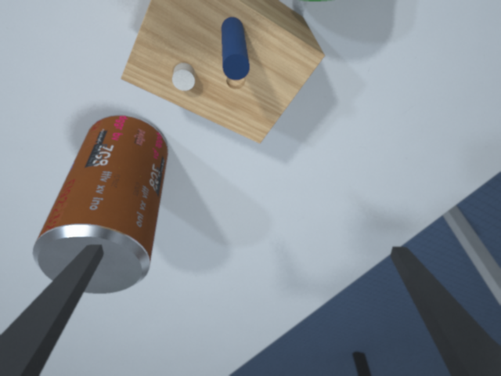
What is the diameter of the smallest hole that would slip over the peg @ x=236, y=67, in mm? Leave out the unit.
11
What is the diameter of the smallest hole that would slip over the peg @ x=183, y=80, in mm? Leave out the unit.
12
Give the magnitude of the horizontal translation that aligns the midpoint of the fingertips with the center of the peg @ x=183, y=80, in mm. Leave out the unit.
26
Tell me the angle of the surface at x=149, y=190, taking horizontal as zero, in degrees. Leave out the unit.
90
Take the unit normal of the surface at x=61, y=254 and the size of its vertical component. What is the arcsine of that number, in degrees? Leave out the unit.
90
